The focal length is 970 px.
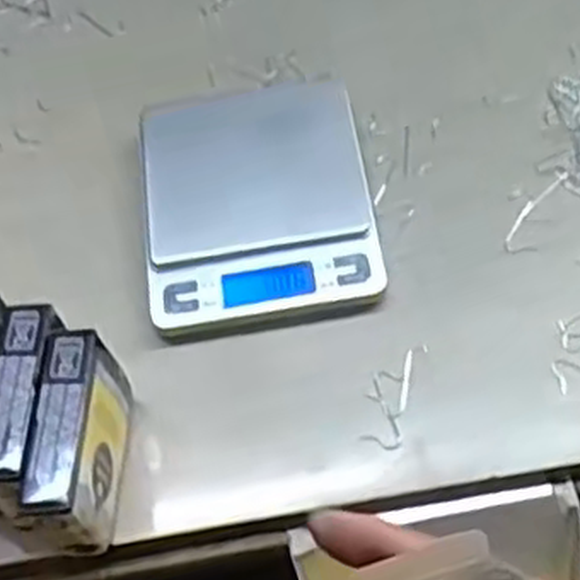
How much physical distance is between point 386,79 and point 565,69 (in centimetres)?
9.1

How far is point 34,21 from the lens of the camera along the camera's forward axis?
21.98 inches

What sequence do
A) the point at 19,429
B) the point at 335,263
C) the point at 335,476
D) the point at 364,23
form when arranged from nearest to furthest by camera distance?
the point at 19,429
the point at 335,476
the point at 335,263
the point at 364,23

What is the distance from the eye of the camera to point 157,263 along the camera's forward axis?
0.44 m

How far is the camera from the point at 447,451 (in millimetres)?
392

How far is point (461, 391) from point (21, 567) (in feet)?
0.64

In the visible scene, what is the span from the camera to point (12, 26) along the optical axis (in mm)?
558

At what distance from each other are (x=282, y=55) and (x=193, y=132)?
7.7 centimetres

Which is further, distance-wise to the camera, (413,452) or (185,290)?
(185,290)

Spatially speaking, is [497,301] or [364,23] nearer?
[497,301]

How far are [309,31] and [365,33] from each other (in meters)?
0.03

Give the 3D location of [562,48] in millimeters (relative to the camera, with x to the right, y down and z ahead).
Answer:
(141, -125, 503)

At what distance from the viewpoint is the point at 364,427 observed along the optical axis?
40.2 centimetres

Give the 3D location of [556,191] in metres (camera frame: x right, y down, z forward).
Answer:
(0.125, -0.046, 0.452)

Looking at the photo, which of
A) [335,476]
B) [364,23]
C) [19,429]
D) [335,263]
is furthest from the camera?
[364,23]

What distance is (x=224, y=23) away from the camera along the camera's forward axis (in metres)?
0.54

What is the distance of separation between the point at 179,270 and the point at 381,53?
0.557 feet

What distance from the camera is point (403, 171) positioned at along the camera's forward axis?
1.542 feet

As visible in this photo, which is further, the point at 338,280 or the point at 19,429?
the point at 338,280

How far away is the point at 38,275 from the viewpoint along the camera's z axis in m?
0.46

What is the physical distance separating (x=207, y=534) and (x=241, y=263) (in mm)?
122

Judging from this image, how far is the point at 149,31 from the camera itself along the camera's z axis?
21.28 inches

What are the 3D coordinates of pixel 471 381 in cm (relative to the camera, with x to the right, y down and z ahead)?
(7.7, 3.9, 40.8)
